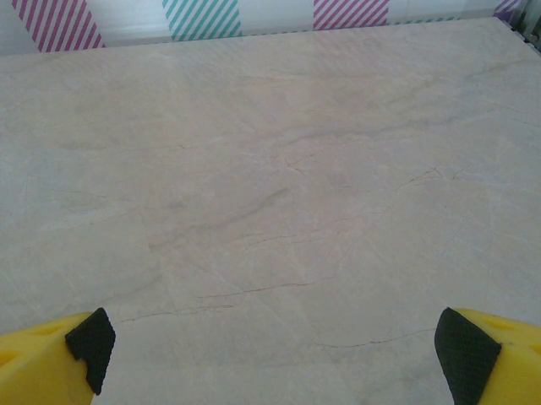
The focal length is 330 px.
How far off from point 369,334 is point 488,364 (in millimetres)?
91

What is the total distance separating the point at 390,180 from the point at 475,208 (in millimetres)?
53

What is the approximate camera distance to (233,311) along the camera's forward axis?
172 millimetres

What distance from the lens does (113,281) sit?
0.188 meters

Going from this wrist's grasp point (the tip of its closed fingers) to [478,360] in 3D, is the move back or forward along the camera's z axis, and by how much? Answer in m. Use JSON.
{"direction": "back", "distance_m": 0.017}

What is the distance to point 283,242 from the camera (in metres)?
0.197

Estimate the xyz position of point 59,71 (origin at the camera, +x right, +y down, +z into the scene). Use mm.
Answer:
(-230, -147, 365)

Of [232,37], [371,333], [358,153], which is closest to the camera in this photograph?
[371,333]

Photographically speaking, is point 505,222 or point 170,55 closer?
point 505,222

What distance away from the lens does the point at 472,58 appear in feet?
1.035

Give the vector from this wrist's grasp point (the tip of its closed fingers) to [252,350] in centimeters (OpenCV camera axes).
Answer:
(-0.8, 3.5, 6.5)

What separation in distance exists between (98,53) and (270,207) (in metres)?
0.319

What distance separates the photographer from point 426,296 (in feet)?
0.554

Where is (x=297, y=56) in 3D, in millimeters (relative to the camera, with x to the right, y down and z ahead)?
(32, -154, 345)

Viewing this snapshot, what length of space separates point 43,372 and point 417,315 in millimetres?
155

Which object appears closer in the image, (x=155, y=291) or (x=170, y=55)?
(x=155, y=291)

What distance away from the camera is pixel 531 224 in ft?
0.629

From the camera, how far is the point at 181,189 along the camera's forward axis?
0.232 metres

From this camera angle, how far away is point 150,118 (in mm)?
291

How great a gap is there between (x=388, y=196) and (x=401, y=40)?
228 millimetres

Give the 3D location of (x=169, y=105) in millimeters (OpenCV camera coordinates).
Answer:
(-89, -90, 303)

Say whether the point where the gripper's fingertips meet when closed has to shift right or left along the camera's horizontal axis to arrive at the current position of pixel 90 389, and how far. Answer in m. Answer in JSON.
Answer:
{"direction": "left", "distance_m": 0.047}

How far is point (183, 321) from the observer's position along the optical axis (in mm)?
170

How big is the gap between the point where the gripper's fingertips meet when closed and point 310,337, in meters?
0.076

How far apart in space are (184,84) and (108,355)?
0.282 meters

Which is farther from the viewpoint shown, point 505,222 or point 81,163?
point 81,163

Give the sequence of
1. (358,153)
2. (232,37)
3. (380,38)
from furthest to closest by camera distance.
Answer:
(232,37) → (380,38) → (358,153)
